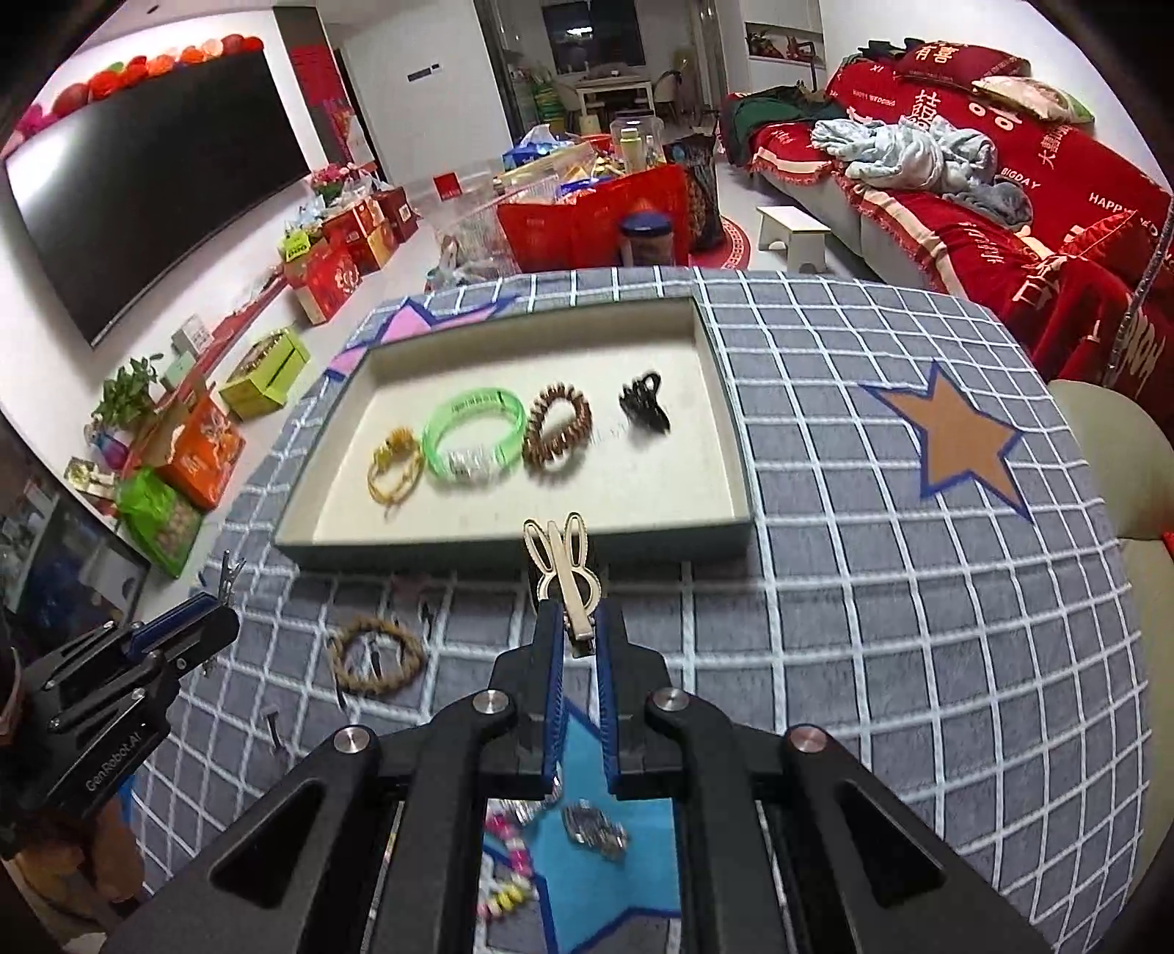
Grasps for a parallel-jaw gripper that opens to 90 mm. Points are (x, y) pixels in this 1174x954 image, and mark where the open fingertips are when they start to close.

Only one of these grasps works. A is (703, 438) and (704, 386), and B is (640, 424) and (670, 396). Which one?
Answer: B

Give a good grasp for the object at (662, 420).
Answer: [[626, 424], [668, 390]]

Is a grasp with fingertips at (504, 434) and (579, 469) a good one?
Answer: Yes

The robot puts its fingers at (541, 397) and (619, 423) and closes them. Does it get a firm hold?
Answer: No

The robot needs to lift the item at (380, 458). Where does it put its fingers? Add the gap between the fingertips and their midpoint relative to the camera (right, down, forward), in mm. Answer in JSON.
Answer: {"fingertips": [[360, 459], [462, 443]], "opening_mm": 88, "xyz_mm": [-122, -37, 313]}

